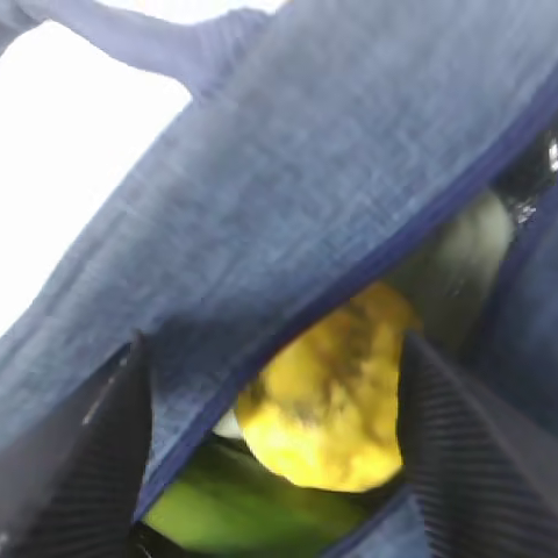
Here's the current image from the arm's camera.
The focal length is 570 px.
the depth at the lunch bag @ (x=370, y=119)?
About 110 mm.
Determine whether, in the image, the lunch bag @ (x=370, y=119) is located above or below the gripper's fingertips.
Above.
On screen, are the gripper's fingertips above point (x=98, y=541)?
Yes.
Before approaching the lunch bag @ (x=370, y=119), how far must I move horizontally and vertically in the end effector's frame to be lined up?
Right by 19 mm; up by 52 mm.
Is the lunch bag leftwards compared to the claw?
No.
